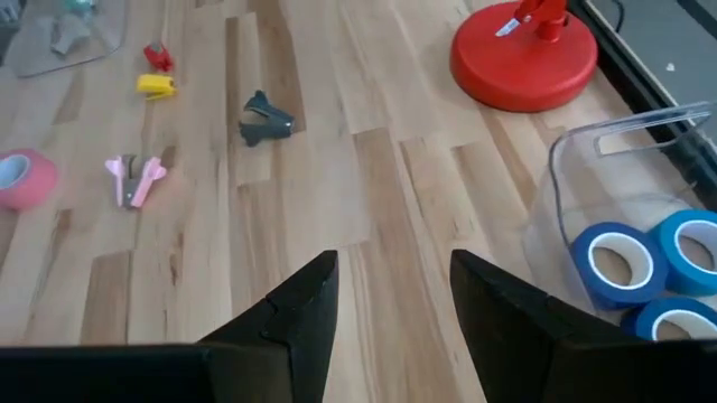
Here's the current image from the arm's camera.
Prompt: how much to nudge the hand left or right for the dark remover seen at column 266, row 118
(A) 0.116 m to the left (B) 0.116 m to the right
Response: (A)

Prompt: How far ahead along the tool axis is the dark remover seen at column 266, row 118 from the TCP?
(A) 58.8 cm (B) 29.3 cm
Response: (B)

